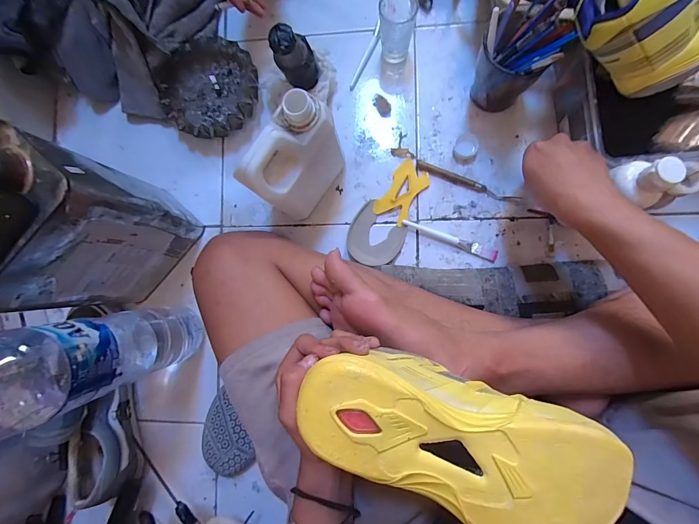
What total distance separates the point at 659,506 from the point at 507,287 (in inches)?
9.60

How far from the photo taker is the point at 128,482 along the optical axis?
473mm

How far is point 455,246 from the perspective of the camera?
0.489 metres

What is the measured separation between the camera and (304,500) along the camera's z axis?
303 mm

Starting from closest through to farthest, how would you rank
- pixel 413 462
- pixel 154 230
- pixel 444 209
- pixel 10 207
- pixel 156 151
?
pixel 413 462 → pixel 10 207 → pixel 154 230 → pixel 444 209 → pixel 156 151

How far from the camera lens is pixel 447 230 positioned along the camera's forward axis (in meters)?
0.495

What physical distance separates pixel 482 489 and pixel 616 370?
0.683 feet

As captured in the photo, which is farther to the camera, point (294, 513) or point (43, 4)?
point (43, 4)

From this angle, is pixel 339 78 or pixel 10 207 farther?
pixel 339 78

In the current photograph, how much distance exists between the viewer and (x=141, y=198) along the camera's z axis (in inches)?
16.09

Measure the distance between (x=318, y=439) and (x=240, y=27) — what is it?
0.630 metres

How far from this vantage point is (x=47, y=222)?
30.9 centimetres

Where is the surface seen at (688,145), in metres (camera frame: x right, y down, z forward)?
(0.389, -0.133, 0.389)

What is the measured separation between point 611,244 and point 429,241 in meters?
0.224

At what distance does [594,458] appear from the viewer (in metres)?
0.252

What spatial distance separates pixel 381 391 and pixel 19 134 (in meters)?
0.407

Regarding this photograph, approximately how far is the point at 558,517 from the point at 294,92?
1.434ft

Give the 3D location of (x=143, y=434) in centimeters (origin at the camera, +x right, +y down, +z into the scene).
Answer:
(-31.1, 26.0, 51.3)

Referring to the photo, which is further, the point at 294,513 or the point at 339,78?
the point at 339,78

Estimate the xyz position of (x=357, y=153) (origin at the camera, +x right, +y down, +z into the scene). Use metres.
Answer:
(0.012, -0.164, 0.514)

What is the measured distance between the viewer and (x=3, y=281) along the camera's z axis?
312 millimetres

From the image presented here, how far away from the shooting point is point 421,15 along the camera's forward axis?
523 mm

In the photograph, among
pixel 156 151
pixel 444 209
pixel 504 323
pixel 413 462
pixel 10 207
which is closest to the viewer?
pixel 413 462
